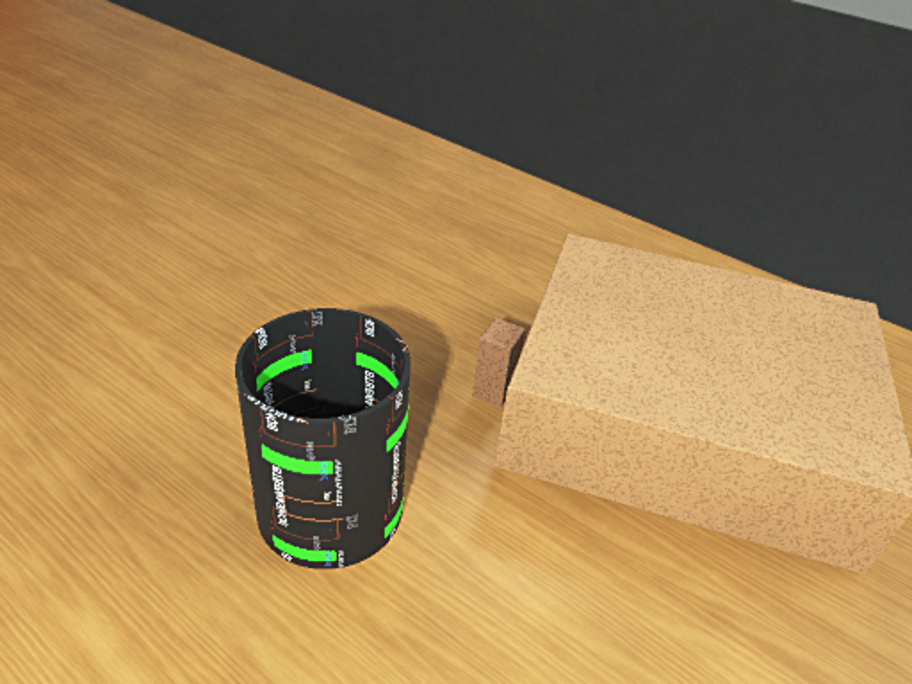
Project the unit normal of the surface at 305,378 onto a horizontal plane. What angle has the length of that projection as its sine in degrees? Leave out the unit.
90
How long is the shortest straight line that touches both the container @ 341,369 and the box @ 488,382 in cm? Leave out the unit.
8.5
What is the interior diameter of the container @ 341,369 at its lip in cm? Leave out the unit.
7.5
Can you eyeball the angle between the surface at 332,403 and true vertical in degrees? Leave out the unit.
0
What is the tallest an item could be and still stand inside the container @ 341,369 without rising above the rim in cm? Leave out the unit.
10.6
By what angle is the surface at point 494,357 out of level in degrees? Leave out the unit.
90
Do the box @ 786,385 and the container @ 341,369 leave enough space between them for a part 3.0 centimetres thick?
Yes
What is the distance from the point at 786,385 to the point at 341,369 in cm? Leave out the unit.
25.3
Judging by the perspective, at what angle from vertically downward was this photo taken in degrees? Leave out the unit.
50
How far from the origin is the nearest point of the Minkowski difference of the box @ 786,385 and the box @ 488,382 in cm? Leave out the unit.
0.5
